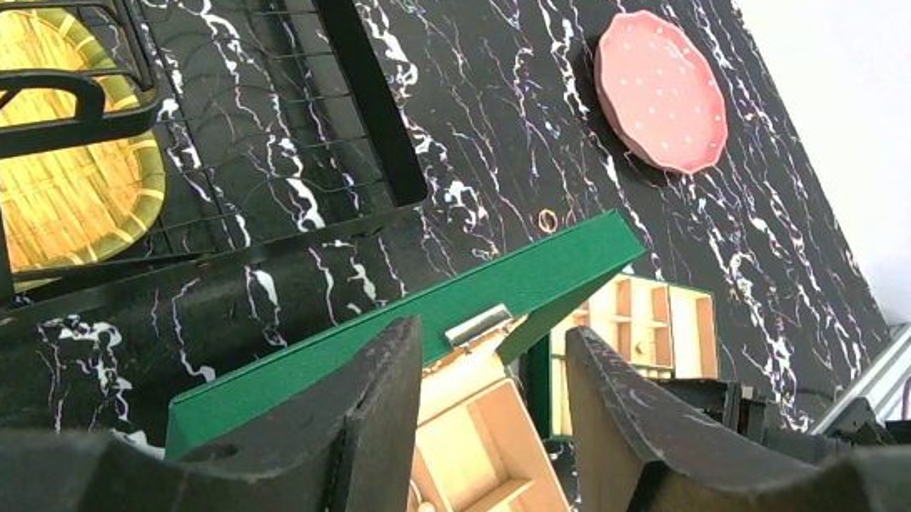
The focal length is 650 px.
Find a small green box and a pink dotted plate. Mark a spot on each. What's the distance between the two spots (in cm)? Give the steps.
Small green box: pixel (544, 279), depth ≈ 30.1 cm
Pink dotted plate: pixel (663, 104), depth ≈ 73.6 cm
Gap across the image ≈ 24.2 cm
Depth gap = 73.6 - 30.1 = 43.5 cm
Straight-line distance = √(gap across the image² + depth gap²) = √(24.2² + 43.5²) = 49.8 cm
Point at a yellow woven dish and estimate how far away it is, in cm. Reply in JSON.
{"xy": [77, 204], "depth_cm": 36.4}
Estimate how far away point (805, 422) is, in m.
0.742
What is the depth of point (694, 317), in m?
0.671
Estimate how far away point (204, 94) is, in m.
0.459
